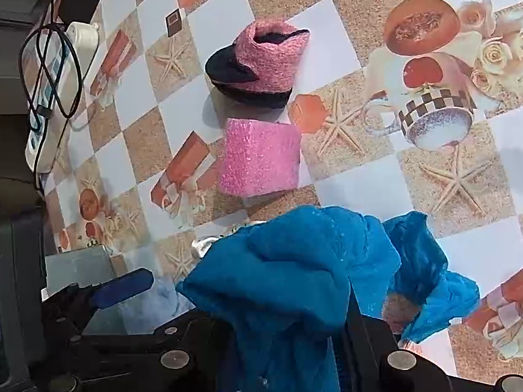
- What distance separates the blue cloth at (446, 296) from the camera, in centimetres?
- 20.6 centimetres
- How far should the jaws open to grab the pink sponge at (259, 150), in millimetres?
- 46 millimetres
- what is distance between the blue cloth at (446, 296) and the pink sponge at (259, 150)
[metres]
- 0.144 metres
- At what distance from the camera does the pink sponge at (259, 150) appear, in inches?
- 9.0 inches
